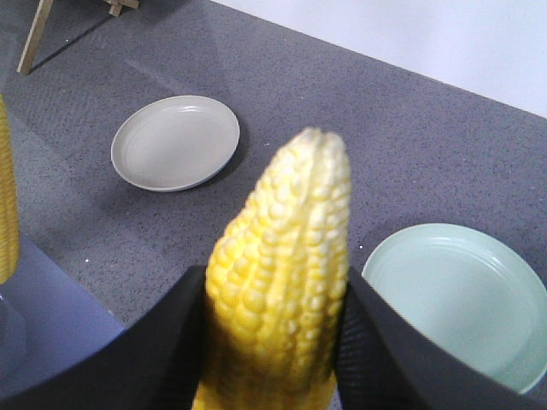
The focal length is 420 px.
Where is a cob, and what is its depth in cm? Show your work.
Location: (276, 273)
Opposite edges: (208, 264), (346, 278)
Span in pixels = √((346 - 208)² + (278 - 264)²) = 139 px
Actual span ≈ 3.5 cm
Depth = focal length × actual span / span in pixels = 420 × 3.5 / 139 = 10.6 cm
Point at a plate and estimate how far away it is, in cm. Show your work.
Location: (179, 140)
Opposite edges: (112, 143), (237, 143)
Span in pixels = 237 - 112 = 125 px
Actual span ≈ 20.8 cm
Depth = focal length × actual span / span in pixels = 420 × 20.8 / 125 = 69.9 cm
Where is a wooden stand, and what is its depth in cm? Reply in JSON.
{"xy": [35, 30], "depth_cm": 86.2}
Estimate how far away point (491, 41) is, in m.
0.615
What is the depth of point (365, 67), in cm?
75.3
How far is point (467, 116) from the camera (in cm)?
66.0
